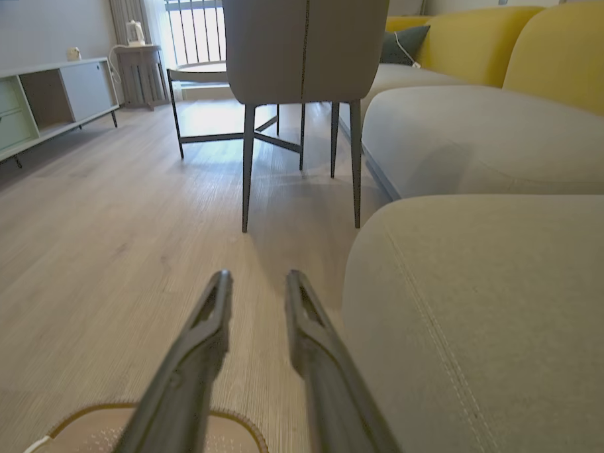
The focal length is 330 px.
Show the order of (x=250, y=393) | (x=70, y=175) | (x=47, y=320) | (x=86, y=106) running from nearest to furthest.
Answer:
(x=250, y=393)
(x=47, y=320)
(x=70, y=175)
(x=86, y=106)

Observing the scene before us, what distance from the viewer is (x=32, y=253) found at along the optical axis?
0.995 meters

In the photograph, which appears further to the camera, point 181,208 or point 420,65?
point 420,65

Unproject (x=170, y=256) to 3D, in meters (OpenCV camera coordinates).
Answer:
(-0.417, 0.097, 0.992)

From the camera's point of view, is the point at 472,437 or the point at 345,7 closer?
the point at 472,437

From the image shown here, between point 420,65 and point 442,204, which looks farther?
point 420,65

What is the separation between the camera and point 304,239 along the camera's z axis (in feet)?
3.578

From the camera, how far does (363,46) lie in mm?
876

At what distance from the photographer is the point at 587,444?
0.220 metres

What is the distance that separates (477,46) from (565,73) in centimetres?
66.1

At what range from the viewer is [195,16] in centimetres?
348.7

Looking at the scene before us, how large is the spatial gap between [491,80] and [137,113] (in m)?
3.019

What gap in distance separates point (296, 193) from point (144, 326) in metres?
0.844

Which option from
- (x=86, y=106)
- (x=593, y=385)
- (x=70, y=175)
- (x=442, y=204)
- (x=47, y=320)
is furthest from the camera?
(x=86, y=106)

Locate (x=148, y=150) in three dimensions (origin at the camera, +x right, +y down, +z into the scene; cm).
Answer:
(-100.2, -49.6, 201.2)

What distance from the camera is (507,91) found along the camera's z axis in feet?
4.156

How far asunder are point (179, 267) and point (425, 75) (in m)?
1.701

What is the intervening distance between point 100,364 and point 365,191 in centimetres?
112.9

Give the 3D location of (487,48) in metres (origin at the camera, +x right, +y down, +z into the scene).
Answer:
(0.935, -0.908, 1.776)

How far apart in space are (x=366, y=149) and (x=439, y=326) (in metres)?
1.361

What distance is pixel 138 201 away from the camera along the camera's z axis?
53.50 inches

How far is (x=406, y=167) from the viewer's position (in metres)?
1.096

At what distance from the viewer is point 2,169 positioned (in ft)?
5.785
